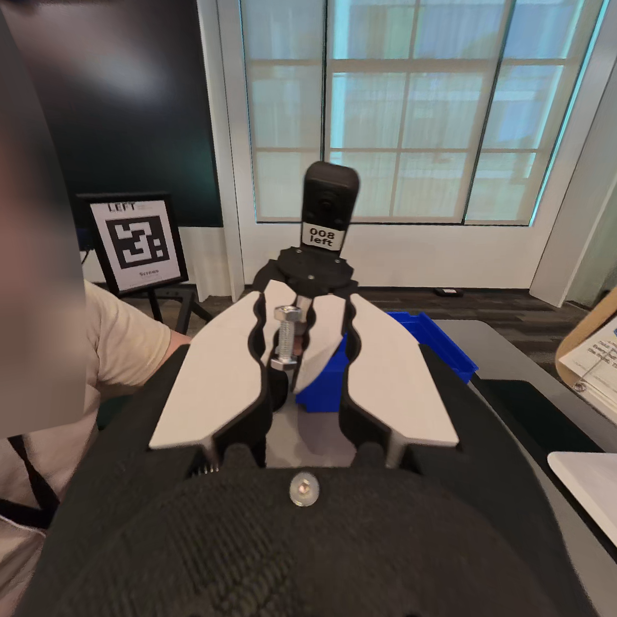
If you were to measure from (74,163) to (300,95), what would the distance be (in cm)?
202.7

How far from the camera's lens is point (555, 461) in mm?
374

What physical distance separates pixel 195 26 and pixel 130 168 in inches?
26.05

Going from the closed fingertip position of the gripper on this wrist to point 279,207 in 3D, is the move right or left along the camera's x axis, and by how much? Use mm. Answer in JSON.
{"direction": "left", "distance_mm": 313}

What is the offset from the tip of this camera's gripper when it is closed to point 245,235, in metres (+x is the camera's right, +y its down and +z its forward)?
(-0.690, -0.806, 2.718)

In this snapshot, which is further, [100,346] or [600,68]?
[600,68]

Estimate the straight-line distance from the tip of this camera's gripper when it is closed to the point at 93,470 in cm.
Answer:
10.8

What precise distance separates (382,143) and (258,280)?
2933 mm

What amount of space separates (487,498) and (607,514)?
469mm

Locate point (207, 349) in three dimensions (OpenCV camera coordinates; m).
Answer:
(-0.036, 0.014, 0.091)

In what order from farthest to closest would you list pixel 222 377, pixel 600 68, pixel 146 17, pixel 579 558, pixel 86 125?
1. pixel 600 68
2. pixel 86 125
3. pixel 146 17
4. pixel 579 558
5. pixel 222 377

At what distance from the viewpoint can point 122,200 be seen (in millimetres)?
766

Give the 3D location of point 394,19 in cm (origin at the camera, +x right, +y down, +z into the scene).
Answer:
(73.1, -245.1, 219.3)

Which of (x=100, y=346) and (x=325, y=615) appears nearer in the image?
(x=325, y=615)

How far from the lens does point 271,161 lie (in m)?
2.637

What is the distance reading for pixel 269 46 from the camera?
2.281 m

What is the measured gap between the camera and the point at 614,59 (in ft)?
7.215

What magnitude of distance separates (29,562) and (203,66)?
1.578 meters

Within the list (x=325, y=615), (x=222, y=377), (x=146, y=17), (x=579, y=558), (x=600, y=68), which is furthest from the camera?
(x=600, y=68)

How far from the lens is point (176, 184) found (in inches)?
51.52

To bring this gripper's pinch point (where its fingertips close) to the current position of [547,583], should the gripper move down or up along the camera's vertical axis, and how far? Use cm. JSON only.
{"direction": "down", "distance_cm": 5.1}

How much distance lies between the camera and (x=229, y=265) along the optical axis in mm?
2603

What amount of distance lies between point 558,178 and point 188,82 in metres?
3.324

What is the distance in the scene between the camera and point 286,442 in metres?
0.408

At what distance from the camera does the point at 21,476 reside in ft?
0.958

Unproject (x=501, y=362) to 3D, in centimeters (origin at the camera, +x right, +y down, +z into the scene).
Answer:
(44.5, 12.4, 59.9)
